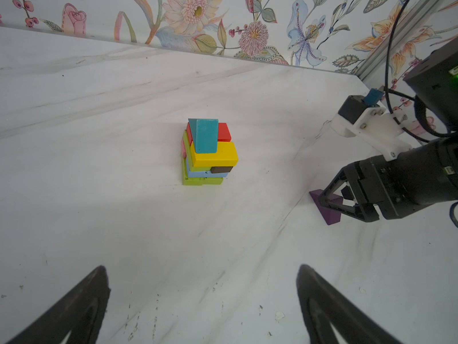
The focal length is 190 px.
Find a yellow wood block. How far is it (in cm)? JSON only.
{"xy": [224, 158], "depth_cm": 25.7}
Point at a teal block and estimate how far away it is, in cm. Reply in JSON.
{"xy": [203, 127], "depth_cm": 24.3}
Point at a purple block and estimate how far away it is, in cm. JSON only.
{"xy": [329, 215], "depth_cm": 31.1}
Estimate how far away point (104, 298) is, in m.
0.091
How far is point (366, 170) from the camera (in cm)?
22.2
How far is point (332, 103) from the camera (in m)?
0.531
